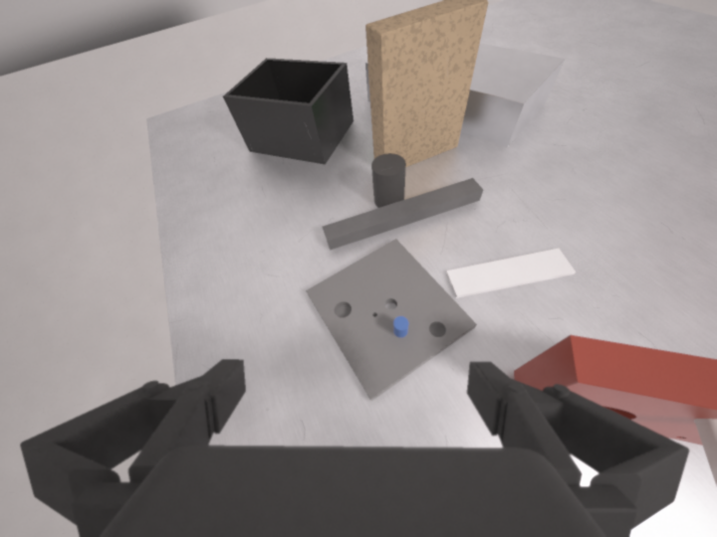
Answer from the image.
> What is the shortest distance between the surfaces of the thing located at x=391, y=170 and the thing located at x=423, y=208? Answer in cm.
0.4
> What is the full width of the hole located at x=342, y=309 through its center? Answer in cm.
1.5
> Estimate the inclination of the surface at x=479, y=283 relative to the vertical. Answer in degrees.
90
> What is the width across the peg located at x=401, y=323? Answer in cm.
1.1
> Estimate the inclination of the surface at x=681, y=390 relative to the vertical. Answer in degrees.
90
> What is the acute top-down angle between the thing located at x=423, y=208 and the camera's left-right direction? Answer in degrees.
19
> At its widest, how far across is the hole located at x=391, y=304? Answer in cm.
1.0
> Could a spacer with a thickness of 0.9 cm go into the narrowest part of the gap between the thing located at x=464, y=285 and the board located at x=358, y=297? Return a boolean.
False
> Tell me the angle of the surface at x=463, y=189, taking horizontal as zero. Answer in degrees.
1
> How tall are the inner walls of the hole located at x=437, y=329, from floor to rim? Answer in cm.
0.7
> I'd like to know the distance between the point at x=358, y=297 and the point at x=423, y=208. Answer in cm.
11.2
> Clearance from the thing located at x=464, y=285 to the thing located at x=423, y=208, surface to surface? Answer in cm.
6.6
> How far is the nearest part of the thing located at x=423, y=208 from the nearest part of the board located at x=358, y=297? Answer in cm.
1.8
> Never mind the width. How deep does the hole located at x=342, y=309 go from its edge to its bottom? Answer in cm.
0.7
